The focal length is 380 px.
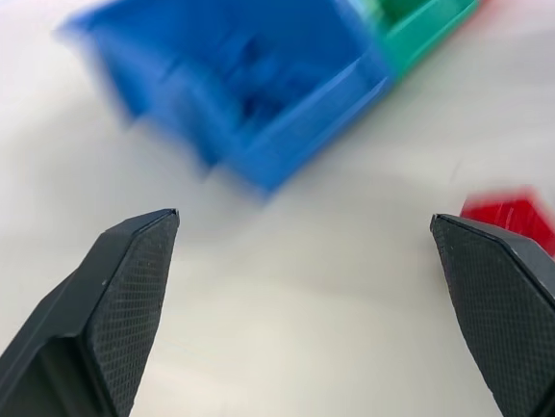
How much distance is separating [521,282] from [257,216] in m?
0.158

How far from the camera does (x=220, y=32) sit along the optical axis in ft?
0.937

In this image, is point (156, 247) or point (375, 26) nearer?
point (156, 247)

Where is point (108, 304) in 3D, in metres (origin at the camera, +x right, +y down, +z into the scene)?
(-0.028, 0.016, 0.063)

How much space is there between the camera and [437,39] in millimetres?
253

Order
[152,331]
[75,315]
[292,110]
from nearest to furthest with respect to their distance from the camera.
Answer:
[75,315]
[152,331]
[292,110]

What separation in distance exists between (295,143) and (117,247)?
14.0 centimetres

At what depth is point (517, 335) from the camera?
68 mm

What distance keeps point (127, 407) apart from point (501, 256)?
7.6 cm

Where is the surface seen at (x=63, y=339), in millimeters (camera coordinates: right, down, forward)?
(-32, 20, 57)

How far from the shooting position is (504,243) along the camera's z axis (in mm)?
74

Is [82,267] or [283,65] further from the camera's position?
[283,65]

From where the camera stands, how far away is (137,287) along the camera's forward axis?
0.074m

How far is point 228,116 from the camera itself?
19.4cm

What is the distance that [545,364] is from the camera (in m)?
0.062

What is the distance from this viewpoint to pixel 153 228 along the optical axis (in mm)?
84

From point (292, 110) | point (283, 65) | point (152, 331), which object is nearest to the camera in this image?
point (152, 331)

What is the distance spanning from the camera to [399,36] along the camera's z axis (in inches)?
9.13

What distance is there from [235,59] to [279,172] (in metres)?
0.130

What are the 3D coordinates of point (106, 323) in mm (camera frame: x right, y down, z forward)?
(-28, 19, 62)

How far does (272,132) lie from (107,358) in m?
0.146
